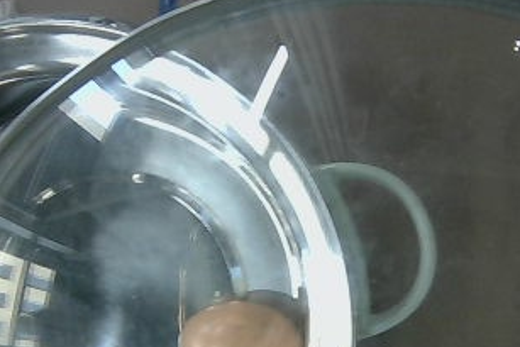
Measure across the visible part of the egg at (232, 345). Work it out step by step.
True size ≈ 4.6 cm
Edges: (180, 345), (302, 345)
Size in pixels = 302 - 180 = 122 px
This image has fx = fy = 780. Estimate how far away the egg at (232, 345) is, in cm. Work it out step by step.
Depth = focal length · true size / size in pixels = 780 · 4.6 / 122 = 29.4 cm
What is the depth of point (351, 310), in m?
0.29
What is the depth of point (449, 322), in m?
0.40
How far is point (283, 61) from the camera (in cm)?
21.4
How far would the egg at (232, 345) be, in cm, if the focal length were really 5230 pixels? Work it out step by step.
Depth = focal length · true size / size in pixels = 5230 · 4.6 / 122 = 197.2 cm
